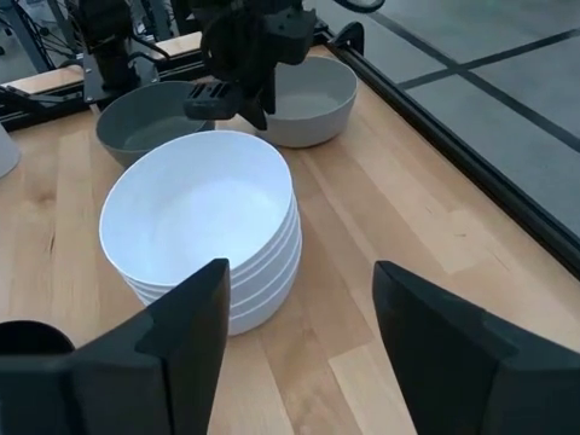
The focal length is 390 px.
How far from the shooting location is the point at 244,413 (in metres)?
0.312

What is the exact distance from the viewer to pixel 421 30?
2568 millimetres

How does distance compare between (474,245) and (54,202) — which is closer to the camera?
(474,245)

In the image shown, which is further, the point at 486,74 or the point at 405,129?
the point at 486,74

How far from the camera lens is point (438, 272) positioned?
0.392 metres

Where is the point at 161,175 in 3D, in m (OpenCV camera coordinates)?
(-0.120, -0.039, 0.357)

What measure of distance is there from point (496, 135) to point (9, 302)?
6.173 feet

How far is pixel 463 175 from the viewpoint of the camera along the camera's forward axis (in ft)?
1.578

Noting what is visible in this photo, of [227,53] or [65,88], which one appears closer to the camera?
[227,53]

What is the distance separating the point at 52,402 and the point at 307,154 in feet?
1.673

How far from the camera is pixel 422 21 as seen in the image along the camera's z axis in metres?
2.667

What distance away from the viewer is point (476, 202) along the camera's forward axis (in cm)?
45.1

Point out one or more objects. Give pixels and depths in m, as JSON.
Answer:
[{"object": "dark grey bowl", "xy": [143, 121], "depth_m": 0.565}]

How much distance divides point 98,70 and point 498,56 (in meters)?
2.311

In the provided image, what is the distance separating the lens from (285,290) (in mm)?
352

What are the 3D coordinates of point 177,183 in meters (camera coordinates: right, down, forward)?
(-0.108, -0.033, 0.367)

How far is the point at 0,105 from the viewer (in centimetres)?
62.2

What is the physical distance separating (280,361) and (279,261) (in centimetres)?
9.3
